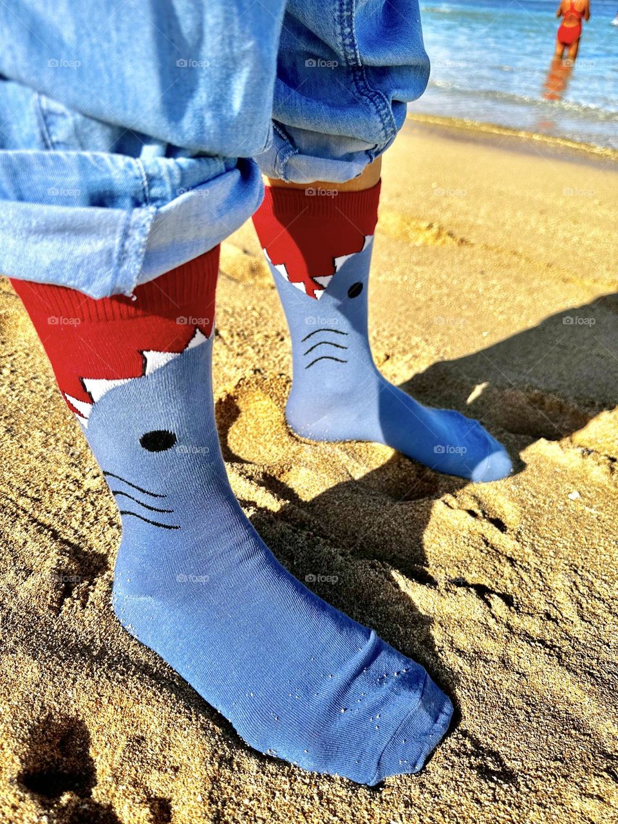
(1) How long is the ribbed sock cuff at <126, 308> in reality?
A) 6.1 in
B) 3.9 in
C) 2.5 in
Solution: B
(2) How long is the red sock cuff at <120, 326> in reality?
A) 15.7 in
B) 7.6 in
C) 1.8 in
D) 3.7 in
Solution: D
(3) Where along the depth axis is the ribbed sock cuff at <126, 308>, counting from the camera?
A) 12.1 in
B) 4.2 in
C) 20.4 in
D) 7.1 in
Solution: C
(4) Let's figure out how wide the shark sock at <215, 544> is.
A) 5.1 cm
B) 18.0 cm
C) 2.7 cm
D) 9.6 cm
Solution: D
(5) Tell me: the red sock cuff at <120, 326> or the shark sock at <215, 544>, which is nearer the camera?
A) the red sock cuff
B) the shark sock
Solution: A
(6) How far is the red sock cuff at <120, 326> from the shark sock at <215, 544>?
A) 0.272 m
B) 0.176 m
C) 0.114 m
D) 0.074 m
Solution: B
